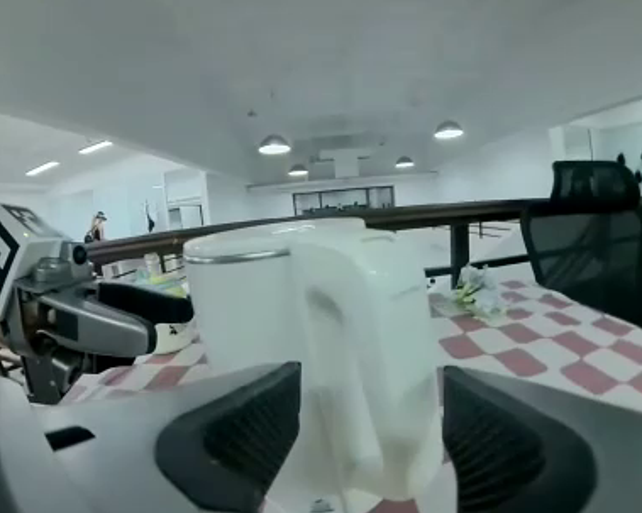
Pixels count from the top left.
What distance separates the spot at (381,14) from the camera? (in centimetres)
Roughly 236.8 cm.

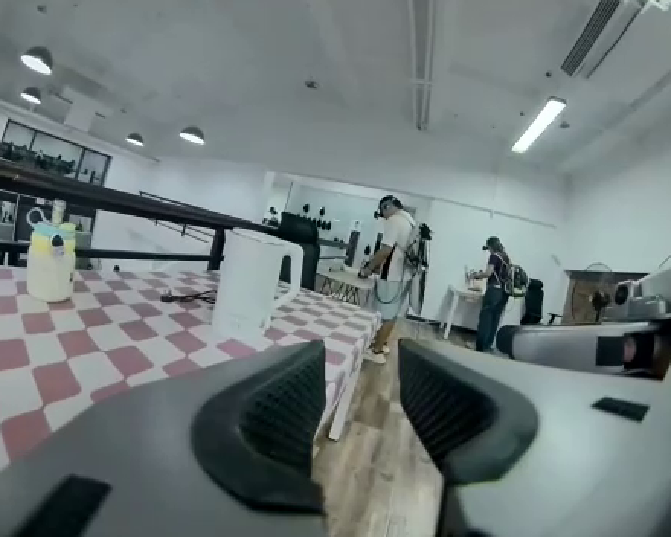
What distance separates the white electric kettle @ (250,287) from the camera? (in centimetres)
Roughly 53.5 cm.

